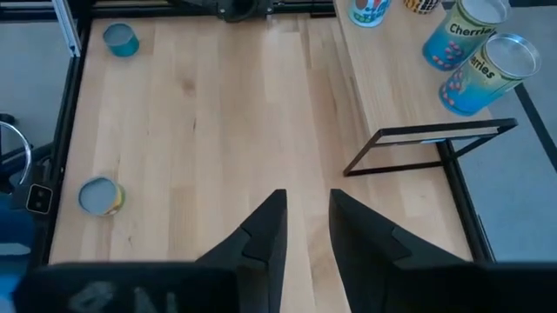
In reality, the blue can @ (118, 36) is 0.06 m wide.
